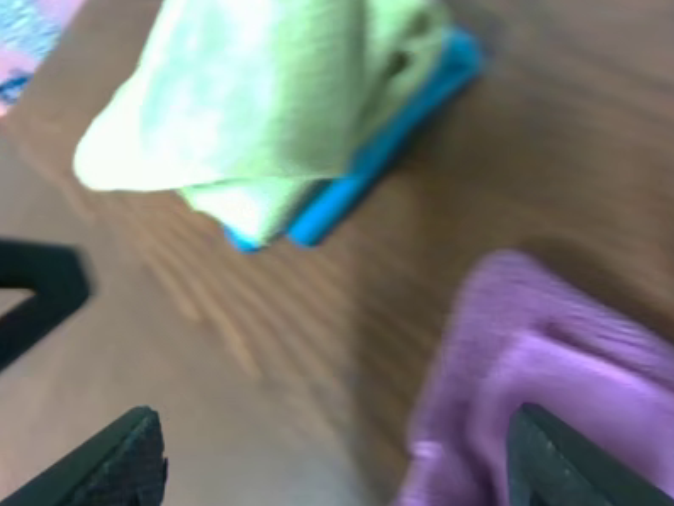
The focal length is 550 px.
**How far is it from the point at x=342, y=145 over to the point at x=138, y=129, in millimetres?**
114

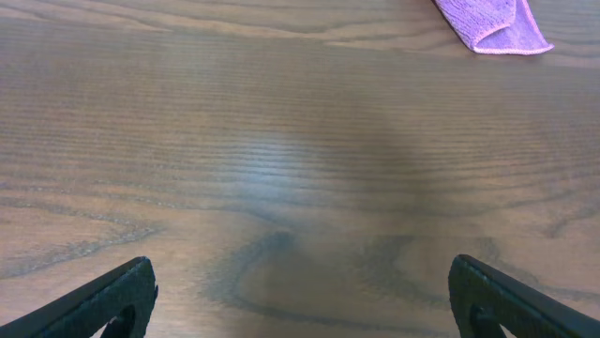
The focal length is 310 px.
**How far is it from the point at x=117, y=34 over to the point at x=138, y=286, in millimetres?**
257

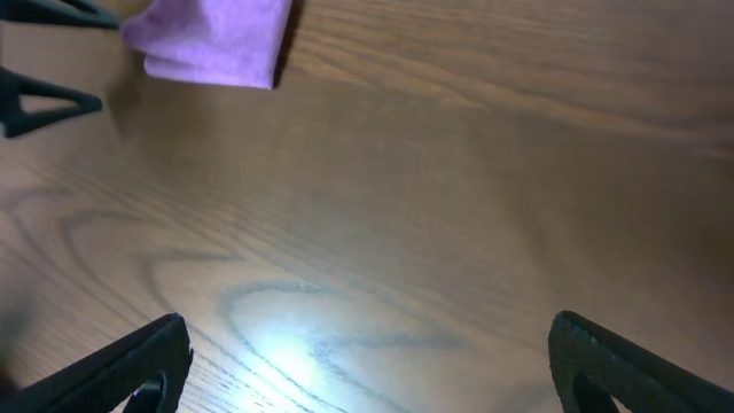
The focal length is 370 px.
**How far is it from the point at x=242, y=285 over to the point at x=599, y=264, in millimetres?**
281

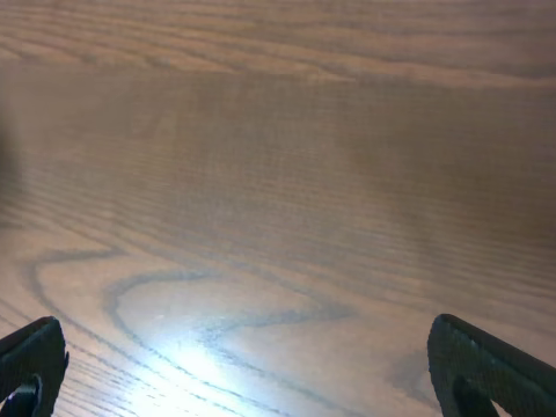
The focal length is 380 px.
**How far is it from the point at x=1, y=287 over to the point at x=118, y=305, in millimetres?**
133

